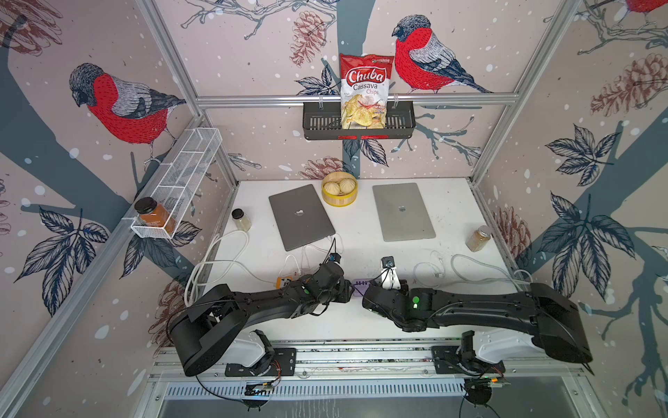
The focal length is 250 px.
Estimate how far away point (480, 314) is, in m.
0.479
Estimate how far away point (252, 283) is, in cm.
91.0
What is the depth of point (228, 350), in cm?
45.6
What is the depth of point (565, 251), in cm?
78.2
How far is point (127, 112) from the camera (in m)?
0.681
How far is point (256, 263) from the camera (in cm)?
95.5
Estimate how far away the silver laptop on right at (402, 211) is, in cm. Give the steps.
Edge pixels: (378, 216), (425, 206)
Actual size ≈ 21.6 cm
Apparent size = √((425 − 378)² + (216 − 206)²) = 48 px
Distance = focal length × actual size / apparent size = 250 × 21.6 / 48 = 112.5 cm
